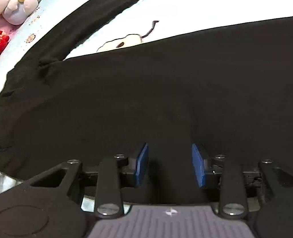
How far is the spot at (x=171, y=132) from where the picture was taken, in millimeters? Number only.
172
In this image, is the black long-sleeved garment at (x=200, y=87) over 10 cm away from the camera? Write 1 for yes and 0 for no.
1
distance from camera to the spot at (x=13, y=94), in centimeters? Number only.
44.9
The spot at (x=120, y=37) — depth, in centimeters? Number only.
30.7
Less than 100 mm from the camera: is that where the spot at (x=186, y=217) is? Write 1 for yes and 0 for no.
1
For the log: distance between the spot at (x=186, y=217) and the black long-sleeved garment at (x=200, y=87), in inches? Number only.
5.7
